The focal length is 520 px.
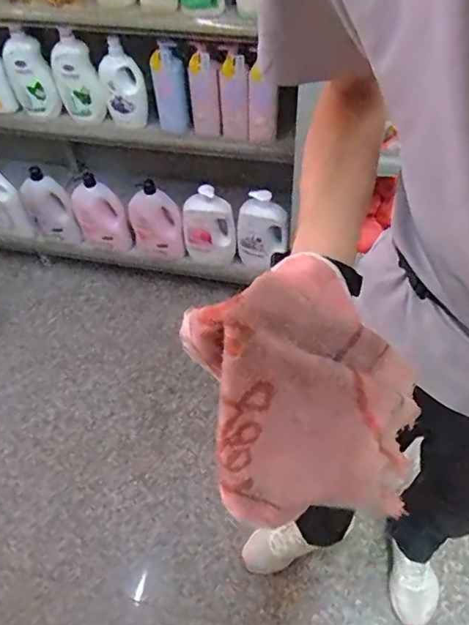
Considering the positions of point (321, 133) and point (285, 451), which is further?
point (321, 133)

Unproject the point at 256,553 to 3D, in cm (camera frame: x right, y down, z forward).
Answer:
(5.5, 60.9, 130.4)

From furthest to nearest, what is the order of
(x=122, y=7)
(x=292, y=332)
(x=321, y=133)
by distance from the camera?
(x=122, y=7) → (x=321, y=133) → (x=292, y=332)

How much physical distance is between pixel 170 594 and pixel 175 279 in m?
0.952

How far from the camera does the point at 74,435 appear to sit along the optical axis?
4.925 feet

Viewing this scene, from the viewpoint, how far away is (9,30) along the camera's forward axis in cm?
124.7

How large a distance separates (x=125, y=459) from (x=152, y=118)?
3.110ft

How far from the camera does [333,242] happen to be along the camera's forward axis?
0.502 m

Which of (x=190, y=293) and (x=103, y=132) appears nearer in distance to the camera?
(x=103, y=132)

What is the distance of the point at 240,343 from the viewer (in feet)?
1.254

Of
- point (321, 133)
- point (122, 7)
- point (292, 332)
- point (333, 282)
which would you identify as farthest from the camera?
point (122, 7)

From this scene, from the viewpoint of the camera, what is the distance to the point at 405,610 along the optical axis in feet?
3.808

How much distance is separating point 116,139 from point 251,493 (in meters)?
1.201

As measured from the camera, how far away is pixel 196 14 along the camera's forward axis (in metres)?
1.089

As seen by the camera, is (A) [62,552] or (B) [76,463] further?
(B) [76,463]

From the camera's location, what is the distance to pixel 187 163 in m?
1.419

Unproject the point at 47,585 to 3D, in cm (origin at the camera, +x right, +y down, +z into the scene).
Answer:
(-45.8, 67.0, 126.7)

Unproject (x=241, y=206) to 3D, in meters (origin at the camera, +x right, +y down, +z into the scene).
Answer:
(0.020, -0.305, 1.473)

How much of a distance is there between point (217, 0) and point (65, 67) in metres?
0.441

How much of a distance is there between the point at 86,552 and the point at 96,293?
833mm

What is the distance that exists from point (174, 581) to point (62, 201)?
1.115 metres

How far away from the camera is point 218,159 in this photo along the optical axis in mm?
1412

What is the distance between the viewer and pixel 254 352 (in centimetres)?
38.6
